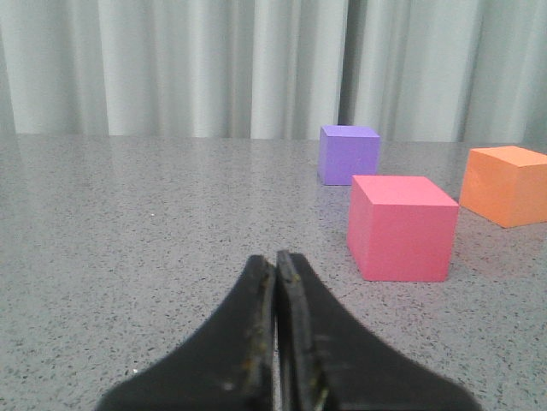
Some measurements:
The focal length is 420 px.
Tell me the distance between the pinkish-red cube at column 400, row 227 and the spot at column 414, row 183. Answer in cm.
5.0
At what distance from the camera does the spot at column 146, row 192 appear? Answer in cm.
45.7
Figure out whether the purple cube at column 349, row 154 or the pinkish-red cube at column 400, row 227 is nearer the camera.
pinkish-red cube
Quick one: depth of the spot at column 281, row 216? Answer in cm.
40.8
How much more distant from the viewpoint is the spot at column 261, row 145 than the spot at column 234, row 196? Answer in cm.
20.7
